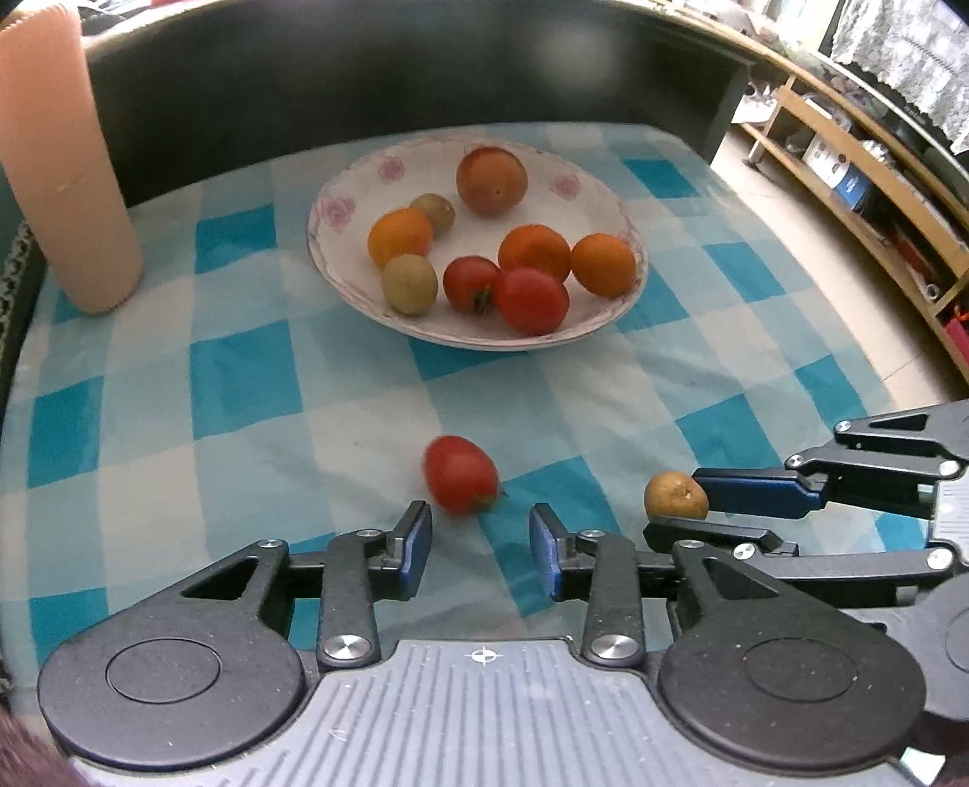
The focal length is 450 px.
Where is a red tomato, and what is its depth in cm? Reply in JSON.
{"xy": [459, 476], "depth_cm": 15.7}
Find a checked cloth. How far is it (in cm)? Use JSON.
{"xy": [241, 387], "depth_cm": 18.9}
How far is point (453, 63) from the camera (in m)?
0.258
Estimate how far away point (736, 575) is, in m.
0.077
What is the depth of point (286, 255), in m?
0.234
